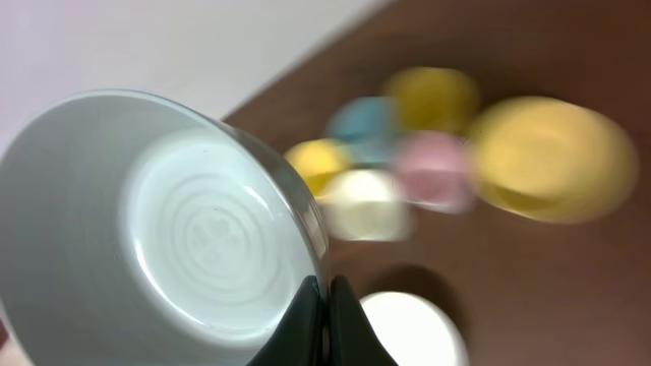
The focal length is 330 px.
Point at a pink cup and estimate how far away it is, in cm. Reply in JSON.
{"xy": [432, 158], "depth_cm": 32.7}
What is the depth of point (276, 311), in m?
0.136
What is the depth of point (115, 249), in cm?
14.3
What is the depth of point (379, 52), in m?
0.491
